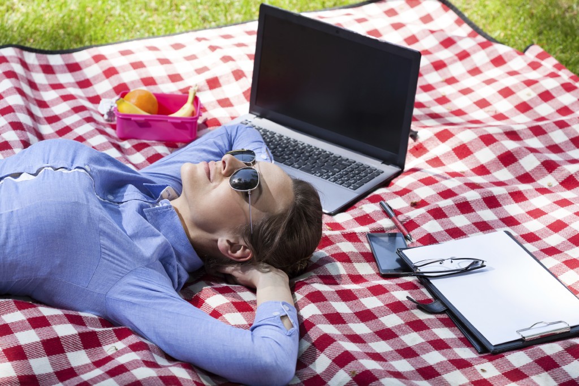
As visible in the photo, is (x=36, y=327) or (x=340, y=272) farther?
(x=340, y=272)

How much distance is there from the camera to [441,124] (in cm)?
375

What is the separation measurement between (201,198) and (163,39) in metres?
2.37

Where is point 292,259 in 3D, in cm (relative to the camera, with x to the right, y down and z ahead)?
(1, 25, 234)

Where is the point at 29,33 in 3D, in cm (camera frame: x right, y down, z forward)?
(-191, -117, 458)

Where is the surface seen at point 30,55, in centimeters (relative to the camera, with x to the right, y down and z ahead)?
(-159, -85, 383)

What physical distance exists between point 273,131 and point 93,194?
143cm

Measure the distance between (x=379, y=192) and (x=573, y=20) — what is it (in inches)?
131

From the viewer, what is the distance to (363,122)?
322 cm

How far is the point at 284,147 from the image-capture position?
3316mm

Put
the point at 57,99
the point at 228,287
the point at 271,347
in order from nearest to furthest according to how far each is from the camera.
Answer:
the point at 271,347 → the point at 228,287 → the point at 57,99

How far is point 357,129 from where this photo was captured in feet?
10.7

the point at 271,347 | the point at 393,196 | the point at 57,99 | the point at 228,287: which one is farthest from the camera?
the point at 57,99

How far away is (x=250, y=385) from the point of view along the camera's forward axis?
1.93 metres

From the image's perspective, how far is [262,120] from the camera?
3.54 meters

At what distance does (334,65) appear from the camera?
324 centimetres

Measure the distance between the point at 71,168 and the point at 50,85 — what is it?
164 centimetres

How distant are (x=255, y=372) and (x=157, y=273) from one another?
507mm

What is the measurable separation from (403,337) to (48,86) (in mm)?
2593

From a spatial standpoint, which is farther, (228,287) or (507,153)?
(507,153)

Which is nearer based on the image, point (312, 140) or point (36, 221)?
point (36, 221)

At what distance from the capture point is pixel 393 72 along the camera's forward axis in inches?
119

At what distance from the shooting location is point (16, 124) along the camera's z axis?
3148 mm
